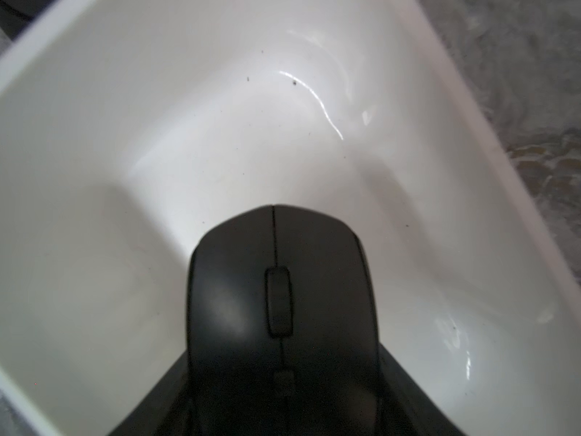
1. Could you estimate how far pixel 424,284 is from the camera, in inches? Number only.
5.7
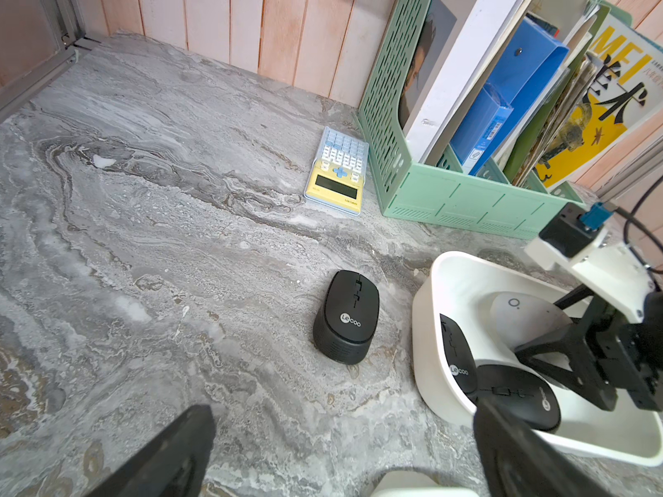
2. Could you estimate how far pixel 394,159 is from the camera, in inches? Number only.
14.9
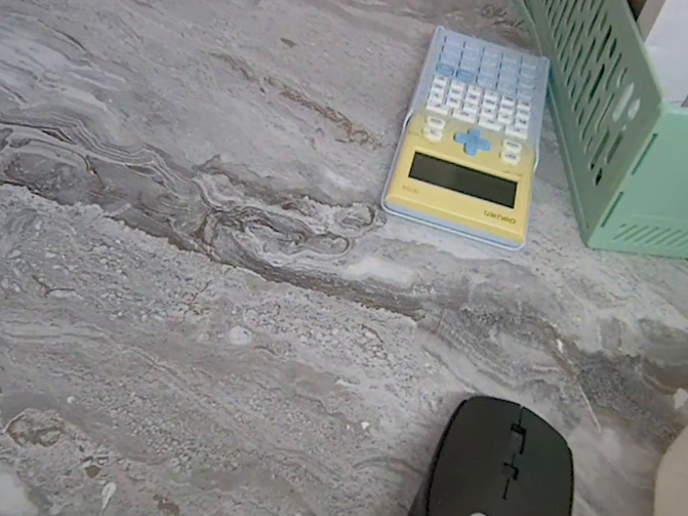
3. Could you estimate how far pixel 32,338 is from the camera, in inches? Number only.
11.8
